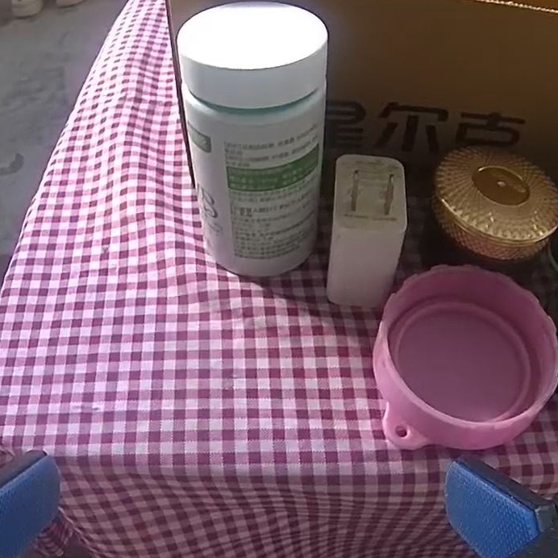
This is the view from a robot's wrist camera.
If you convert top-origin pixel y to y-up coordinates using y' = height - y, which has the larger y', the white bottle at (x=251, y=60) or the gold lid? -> the white bottle
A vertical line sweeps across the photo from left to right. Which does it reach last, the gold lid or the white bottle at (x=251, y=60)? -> the gold lid
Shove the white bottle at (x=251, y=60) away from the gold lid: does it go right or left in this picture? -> left
